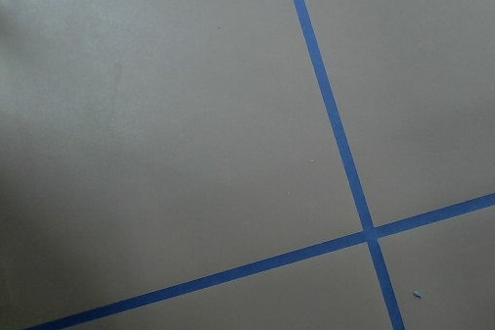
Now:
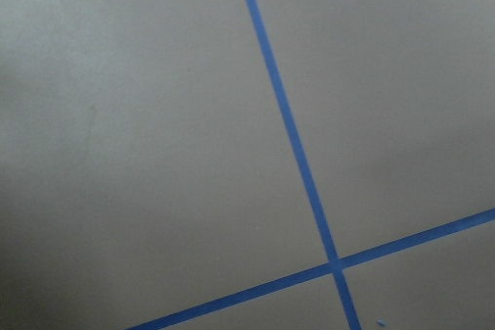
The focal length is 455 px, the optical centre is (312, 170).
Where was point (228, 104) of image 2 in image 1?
[260, 63]
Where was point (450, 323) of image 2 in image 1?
[490, 297]
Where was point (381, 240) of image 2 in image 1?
[419, 209]
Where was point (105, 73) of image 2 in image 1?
[131, 29]
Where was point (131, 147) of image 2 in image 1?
[158, 107]
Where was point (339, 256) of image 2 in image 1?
[375, 224]
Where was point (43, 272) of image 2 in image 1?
[68, 233]
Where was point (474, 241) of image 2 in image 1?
out of view
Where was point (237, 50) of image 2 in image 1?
[270, 6]
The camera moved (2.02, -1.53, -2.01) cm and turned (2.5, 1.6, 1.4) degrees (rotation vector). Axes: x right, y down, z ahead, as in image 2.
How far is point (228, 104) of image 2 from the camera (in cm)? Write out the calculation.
In image 1: (260, 63)
Lens distortion: small
With the camera's turn undone = (260, 63) rotated by (-2.5, -1.6, -1.4) degrees = (245, 85)
Disparity in y = 85 - 104 = -19 px
Pixels from centre = 85 - 170 = -85 px
Depth = (focal length * move down - pixels from centre * move ahead) / disparity = (455 * (-1.53) - (-85) * (-2.01)) / (-19) = (-696.15 - 170.85) / (-19) = -867 / (-19) = 45.6 cm
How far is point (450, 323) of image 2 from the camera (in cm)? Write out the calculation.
In image 1: (490, 297)
Lens distortion: small
With the camera's turn undone = (490, 297) rotated by (-2.5, -1.6, -1.4) degrees = (481, 313)
Disparity in x = 481 - 450 = 31 px
Pixels from centre = 481 - 312 = 169 px
Depth = (focal length * move right - pixels from centre * move ahead) / disparity = (455 * 2.02 - 169 * (-2.01)) / 31 = (919.1 - (-339.69)) / 31 = 1258.79 / 31 = 40.6 cm
